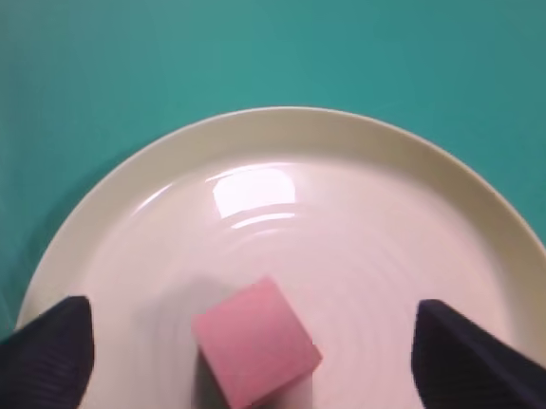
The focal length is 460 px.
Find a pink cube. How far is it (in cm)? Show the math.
Pixel: (254, 343)
Endpoints: (228, 298), (280, 390)
Span in the image = √((280 − 228)² + (390 − 298)²) = 106 px
Actual span ≈ 3.1 cm
Depth = focal length × actual span / span in the image = 460 × 3.1 / 106 = 13.5 cm
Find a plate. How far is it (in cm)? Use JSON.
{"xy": [376, 170], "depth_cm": 20.5}
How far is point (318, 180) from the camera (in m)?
0.205
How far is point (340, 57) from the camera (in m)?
0.250
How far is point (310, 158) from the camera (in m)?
0.210
